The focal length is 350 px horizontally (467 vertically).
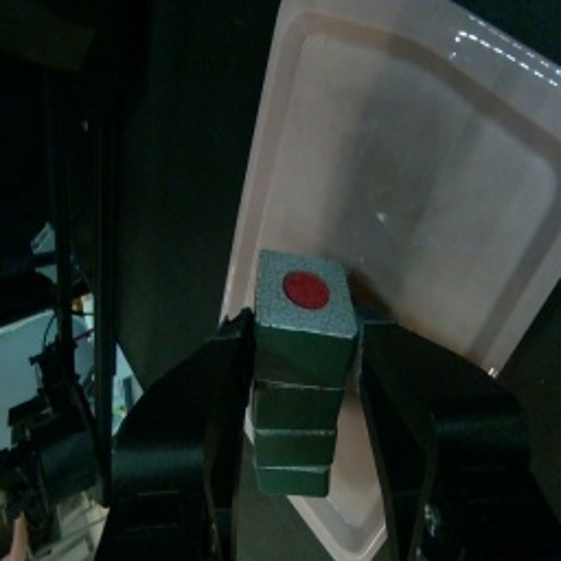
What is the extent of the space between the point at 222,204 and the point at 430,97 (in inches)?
5.66

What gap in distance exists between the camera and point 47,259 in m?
0.495

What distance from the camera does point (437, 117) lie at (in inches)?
5.11

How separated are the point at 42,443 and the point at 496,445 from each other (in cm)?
59.0

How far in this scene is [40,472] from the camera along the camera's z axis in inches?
18.79

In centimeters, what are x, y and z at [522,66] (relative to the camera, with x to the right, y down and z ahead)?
(7.6, -5.0, 10.8)

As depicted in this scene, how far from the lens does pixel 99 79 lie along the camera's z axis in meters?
0.282

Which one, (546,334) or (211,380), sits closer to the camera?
(211,380)

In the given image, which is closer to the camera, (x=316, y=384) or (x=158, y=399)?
(x=158, y=399)

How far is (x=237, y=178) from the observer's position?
220mm

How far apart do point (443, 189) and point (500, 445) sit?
0.269ft

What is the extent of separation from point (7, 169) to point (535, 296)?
1.925ft

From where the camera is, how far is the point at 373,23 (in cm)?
13.7

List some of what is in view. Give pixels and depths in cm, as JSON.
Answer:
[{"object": "roll", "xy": [307, 351], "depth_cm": 11.9}, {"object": "plate", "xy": [417, 154], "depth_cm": 13.7}]

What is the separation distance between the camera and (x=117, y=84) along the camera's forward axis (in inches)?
11.25

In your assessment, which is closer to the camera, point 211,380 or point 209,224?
point 211,380

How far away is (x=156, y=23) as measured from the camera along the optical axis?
0.261 m

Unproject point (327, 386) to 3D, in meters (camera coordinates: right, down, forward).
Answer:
(0.016, 0.029, 0.124)
